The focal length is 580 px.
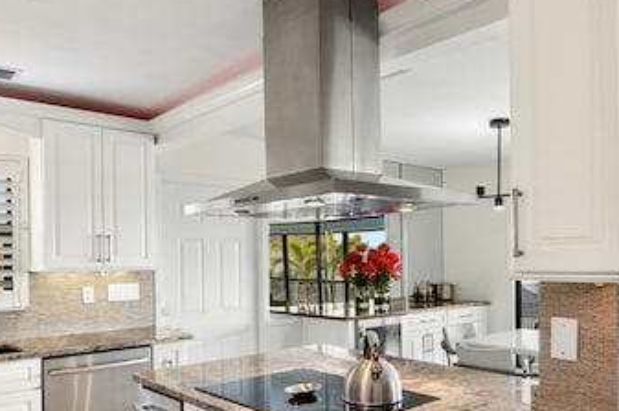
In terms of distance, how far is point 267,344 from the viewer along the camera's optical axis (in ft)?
17.6

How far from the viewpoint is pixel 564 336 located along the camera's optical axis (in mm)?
1817

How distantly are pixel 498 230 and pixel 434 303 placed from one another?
1112mm

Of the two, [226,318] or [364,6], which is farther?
[226,318]

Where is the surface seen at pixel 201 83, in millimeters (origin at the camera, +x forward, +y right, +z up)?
(3811, -665, 751)

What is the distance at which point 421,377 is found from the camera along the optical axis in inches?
98.7

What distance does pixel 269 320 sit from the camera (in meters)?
5.37

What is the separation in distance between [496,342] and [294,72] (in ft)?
9.97

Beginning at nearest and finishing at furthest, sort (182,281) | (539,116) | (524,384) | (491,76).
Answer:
1. (539,116)
2. (524,384)
3. (491,76)
4. (182,281)

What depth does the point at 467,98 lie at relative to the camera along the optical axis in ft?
13.4

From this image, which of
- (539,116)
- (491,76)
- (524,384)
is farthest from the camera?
(491,76)

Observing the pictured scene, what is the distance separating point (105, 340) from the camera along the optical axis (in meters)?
3.89

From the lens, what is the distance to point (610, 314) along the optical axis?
1716mm

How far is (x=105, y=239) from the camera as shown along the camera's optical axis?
4.12 meters

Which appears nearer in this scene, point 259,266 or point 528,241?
point 528,241

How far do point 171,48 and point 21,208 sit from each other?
5.28ft

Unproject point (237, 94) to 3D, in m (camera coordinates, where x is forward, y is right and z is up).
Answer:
(3.49, -0.40, 0.63)

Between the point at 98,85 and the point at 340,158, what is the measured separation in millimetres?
2187

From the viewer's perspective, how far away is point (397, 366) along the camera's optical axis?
277 centimetres

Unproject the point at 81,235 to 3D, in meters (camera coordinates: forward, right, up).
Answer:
(4.02, -1.51, -0.22)

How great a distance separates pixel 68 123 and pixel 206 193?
133 centimetres

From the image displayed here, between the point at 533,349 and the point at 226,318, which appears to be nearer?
the point at 533,349

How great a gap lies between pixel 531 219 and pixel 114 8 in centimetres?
210
